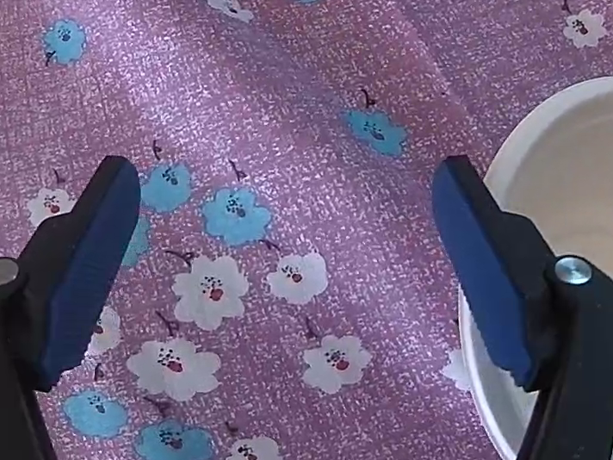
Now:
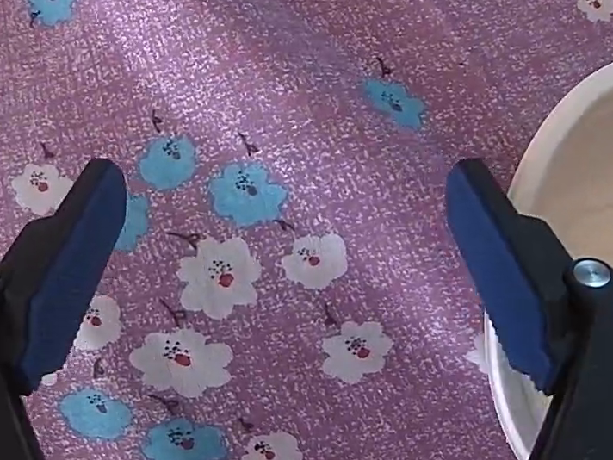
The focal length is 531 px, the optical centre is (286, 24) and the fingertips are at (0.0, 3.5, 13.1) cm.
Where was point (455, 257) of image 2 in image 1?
[430, 270]
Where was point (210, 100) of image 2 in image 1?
[203, 130]
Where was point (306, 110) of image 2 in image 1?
[288, 138]
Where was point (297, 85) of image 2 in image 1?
[281, 115]
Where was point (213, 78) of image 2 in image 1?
[206, 111]
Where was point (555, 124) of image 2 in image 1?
[512, 150]
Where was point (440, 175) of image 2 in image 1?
[415, 197]
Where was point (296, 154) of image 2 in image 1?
[280, 179]
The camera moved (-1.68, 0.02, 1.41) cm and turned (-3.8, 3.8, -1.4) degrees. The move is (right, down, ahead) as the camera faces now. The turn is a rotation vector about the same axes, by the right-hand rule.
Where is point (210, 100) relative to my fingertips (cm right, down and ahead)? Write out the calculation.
Match in image 1: (203, 130)
Lens distortion: small
With the camera's turn undone = (203, 130) rotated by (3.8, -3.8, 1.4) degrees = (165, 92)
Disparity in x = 165 − 210 = -45 px
Pixels from centre = 165 − 286 = -121 px
Depth = (focal length × move right − pixels from centre × move ahead) ÷ disparity = (531 × (-1.68) − (-121) × 1.41) ÷ (-45) = (-892.08 − (-170.61)) ÷ (-45) = -721.47 ÷ (-45) = 16.0 cm
Right of the camera = (x − centre x) × depth ÷ focal length = (210 − 286) × 16.0 ÷ 531 = -2.3 cm
Down from the camera = (y − centre y) × depth ÷ focal length = (100 − 24) × 16.0 ÷ 531 = 2.3 cm
Offset = (right, down, depth) − fingertips = (-2.3, 2.3, 16.0) − (0.0, 3.5, 13.1) = (-2.3, -1.2, 2.9) cm
Between the fingers? no
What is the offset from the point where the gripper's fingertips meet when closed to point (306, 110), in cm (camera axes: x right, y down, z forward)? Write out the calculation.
Match in image 1: (288, 138)
Lens distortion: small
With the camera's turn undone = (288, 138) rotated by (3.8, -3.8, 1.4) degrees = (251, 101)
Disparity in x = 251 − 306 = -55 px
Pixels from centre = 251 − 286 = -35 px
Depth = (focal length × move right − pixels from centre × move ahead) ÷ disparity = (531 × (-1.68) − (-35) × 1.41) ÷ (-55) = (-892.08 − (-49.35)) ÷ (-55) = -842.73 ÷ (-55) = 15.3 cm
Right of the camera = (x − centre x) × depth ÷ focal length = (306 − 286) × 15.3 ÷ 531 = 0.6 cm
Down from the camera = (y − centre y) × depth ÷ focal length = (110 − 24) × 15.3 ÷ 531 = 2.5 cm
Offset = (right, down, depth) − fingertips = (0.6, 2.5, 15.3) − (0.0, 3.5, 13.1) = (0.6, -1.0, 2.2) cm
Between the fingers? no
